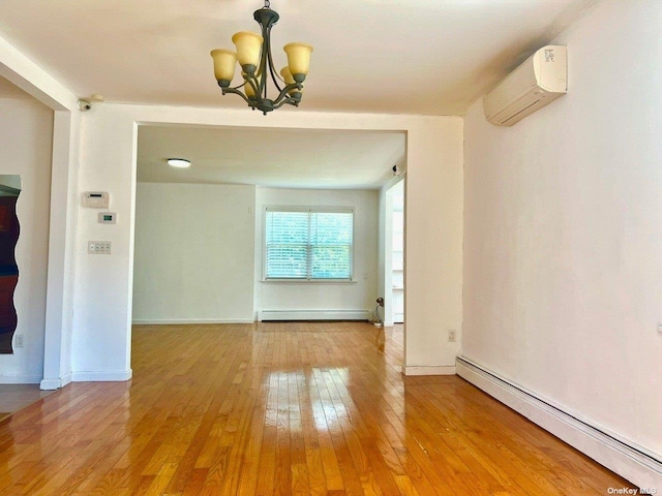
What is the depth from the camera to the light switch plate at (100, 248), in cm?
353.5
